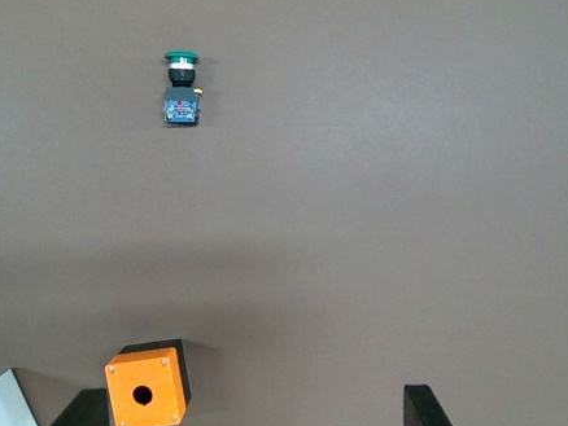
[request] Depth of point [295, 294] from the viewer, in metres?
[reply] 0.595
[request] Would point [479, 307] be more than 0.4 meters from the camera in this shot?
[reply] yes
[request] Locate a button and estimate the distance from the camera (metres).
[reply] [180, 96], 0.549 meters
